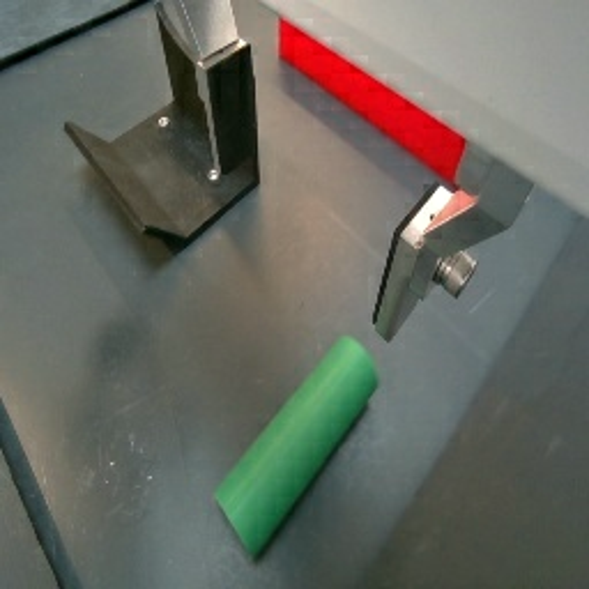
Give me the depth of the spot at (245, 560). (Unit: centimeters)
roughly 18.9 centimeters
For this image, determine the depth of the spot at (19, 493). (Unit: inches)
roughly 7.8 inches
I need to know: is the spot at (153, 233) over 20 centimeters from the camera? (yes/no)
yes
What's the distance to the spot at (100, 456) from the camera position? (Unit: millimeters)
roughly 211 millimeters
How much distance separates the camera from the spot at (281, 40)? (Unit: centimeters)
roughly 38.6 centimeters
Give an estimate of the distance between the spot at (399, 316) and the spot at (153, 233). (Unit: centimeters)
roughly 18.5 centimeters
